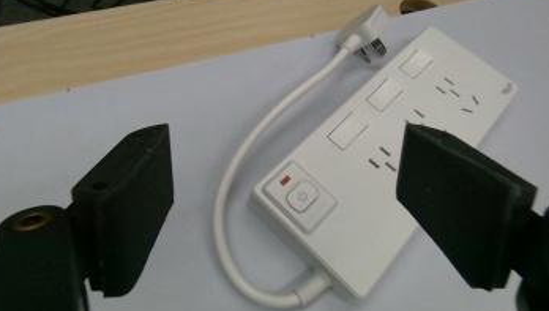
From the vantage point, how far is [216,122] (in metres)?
0.245

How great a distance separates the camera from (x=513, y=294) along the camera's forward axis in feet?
0.726

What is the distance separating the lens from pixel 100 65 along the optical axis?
278 millimetres

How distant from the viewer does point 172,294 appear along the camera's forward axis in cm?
19.2

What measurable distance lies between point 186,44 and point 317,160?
169mm

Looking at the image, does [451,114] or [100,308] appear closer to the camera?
[100,308]

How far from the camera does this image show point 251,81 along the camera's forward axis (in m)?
0.265

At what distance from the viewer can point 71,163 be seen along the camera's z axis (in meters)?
0.215

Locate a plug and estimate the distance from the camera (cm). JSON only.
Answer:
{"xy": [363, 40], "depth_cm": 26.4}

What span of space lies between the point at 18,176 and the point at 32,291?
19.8cm

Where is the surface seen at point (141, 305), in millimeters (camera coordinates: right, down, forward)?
(-73, 82, 187)

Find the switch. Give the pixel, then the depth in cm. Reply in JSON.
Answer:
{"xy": [300, 196], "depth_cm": 20.0}

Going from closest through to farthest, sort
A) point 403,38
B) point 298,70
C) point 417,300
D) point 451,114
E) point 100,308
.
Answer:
point 100,308
point 417,300
point 451,114
point 298,70
point 403,38

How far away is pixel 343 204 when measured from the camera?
20.4 centimetres

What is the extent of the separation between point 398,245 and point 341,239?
0.110ft

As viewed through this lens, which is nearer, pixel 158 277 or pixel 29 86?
pixel 158 277

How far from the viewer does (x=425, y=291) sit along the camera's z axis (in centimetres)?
21.4

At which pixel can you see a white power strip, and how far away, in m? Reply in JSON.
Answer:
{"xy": [385, 183], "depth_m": 0.214}

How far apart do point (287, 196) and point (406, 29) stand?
0.210 metres

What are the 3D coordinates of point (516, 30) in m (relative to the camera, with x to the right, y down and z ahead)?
(0.234, -0.121, 0.333)
